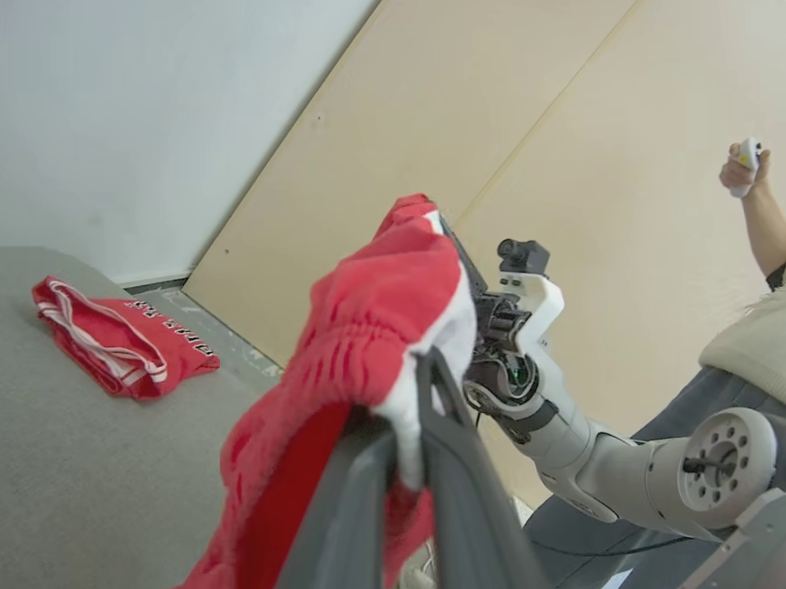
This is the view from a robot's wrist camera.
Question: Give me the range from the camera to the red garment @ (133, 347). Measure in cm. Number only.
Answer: 53.2

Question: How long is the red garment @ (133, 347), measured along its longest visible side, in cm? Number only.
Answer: 19.9

